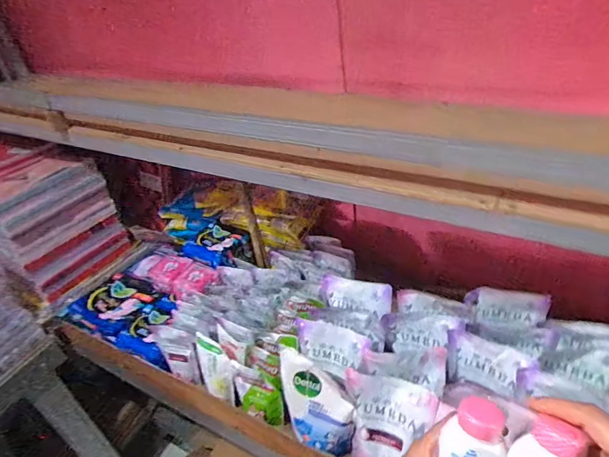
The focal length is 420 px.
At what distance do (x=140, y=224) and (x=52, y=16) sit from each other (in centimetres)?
80.7

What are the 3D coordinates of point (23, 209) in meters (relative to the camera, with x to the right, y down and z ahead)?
(-0.599, -0.041, 0.895)

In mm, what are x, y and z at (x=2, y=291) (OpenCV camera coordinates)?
(-659, 138, 914)

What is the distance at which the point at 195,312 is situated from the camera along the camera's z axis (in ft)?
2.780

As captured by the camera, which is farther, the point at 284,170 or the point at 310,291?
the point at 310,291

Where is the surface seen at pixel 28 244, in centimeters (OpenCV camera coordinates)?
(-61.3, 3.6, 93.2)

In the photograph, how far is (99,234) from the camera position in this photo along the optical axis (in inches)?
41.12

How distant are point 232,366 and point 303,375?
0.450 ft

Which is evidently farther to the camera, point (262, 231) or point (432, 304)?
point (262, 231)

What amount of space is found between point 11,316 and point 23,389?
0.200 meters

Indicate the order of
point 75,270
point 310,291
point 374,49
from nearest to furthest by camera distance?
point 374,49 → point 310,291 → point 75,270

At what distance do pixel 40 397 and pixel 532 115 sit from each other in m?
1.284

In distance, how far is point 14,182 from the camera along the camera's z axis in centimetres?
96.7

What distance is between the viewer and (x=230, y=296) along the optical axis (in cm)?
86.5

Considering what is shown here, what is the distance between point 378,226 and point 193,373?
556 millimetres

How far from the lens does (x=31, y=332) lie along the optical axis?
3.112 ft

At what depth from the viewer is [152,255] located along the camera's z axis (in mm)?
1090

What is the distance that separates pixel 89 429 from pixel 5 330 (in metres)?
0.501

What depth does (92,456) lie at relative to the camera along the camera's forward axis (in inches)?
51.41

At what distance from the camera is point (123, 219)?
1.079 metres

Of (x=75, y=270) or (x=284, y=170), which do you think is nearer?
(x=284, y=170)

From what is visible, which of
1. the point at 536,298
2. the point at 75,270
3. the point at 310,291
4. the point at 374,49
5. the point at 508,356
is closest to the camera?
the point at 508,356

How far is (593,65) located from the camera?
71.1 centimetres
